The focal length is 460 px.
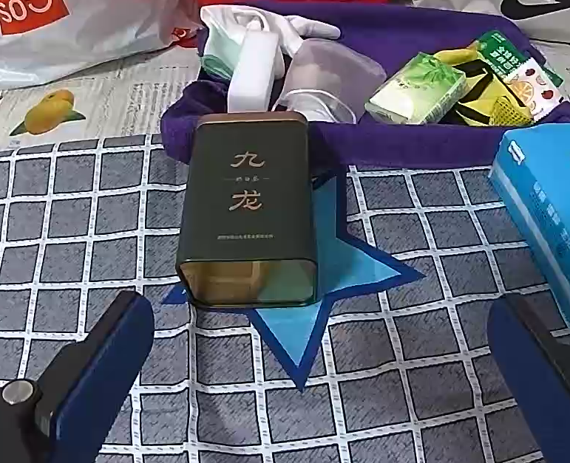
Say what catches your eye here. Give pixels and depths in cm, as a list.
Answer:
- dark green tea tin (248,210): 26.3 cm

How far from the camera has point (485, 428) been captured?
0.238 meters

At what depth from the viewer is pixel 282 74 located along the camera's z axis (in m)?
0.418

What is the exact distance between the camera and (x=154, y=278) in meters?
0.309

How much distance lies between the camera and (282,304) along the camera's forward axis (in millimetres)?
296

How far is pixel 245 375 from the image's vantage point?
0.877 feet

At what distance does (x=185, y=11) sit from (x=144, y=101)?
0.498ft

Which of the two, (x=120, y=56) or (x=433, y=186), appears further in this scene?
(x=120, y=56)

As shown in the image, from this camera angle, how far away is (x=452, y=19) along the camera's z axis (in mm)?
449

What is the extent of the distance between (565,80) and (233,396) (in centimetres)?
47.2

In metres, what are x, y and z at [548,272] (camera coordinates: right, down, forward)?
(0.187, 0.035, 0.286)

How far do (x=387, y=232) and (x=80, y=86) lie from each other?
0.356 meters

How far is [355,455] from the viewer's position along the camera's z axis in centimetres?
23.7

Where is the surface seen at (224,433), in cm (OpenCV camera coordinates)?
(-3.6, 11.8, 24.6)

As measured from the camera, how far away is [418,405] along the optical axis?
0.249m

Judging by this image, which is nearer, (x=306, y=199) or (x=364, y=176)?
(x=306, y=199)

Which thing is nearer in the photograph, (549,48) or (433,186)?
(433,186)

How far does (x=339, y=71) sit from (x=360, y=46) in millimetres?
84
